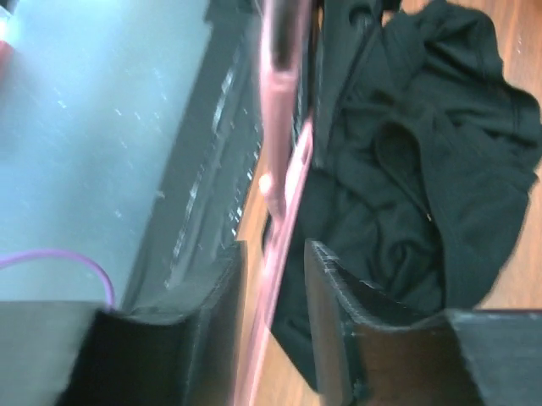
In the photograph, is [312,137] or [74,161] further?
[74,161]

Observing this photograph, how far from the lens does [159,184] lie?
399 mm

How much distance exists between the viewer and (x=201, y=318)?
6.6 cm

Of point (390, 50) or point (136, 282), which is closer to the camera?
point (390, 50)

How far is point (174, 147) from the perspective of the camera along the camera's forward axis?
40.4 centimetres

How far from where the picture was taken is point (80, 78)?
470mm

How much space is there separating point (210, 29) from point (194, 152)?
170 millimetres

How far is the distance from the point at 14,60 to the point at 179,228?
1.347 ft

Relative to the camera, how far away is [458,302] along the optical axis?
258 millimetres

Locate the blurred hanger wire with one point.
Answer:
(284,195)

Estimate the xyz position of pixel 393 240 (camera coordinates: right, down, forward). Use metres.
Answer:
(0.096, 0.027, 0.277)

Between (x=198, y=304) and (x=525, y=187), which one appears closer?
(x=198, y=304)

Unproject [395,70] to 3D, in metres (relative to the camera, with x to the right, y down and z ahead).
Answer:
(0.118, -0.139, 0.334)

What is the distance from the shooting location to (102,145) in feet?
1.43

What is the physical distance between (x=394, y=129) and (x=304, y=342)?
0.21 metres

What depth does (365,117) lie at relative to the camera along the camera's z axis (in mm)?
314

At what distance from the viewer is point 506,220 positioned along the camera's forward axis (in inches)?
10.54

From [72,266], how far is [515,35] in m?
0.56
